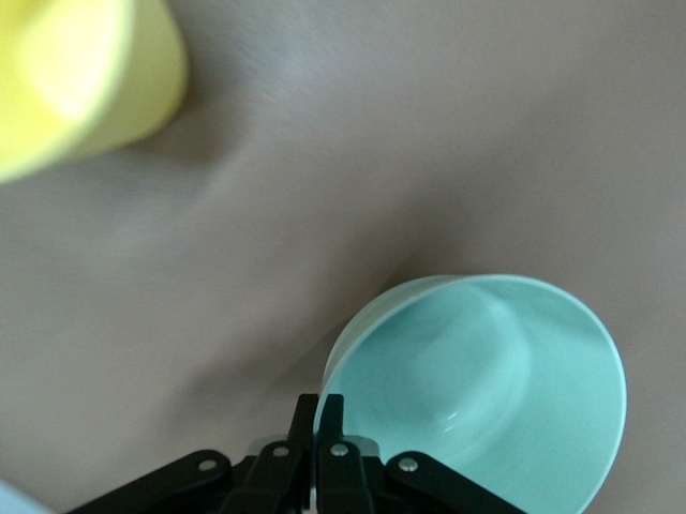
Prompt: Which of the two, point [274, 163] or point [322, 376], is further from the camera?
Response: I'd go with point [322, 376].

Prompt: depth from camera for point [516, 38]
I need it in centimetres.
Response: Close to 15.4 centimeters.

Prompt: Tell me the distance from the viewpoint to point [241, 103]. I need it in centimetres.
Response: Point [241, 103] sits about 15.1 centimeters away.

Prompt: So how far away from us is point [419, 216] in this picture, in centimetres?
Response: Somewhere near 17.1 centimeters.

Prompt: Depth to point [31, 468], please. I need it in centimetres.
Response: I'd say 18.3 centimeters.

